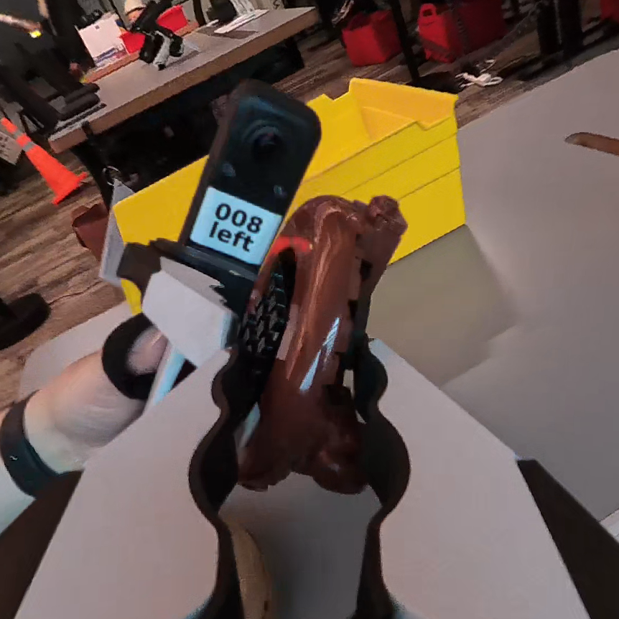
Tell me how far into the scene point (6, 241) sits, measured from the camera.
Answer:
Roughly 475.5 centimeters.
Work out how far point (540, 128) is from the camera's viewpoint.
Answer:
Roughly 61.6 centimeters.
How far does the camera sit from point (363, 206)?
Answer:
Roughly 13.8 centimeters.
Find the distance between point (557, 605) and the camera.
Answer:
Roughly 6.6 centimeters.
What's the camera depth reading for point (328, 410)?
Answer:
Roughly 12.9 centimeters.
What's the z-distance of point (146, 510) from the camera?
Answer:
Roughly 8.2 centimeters.
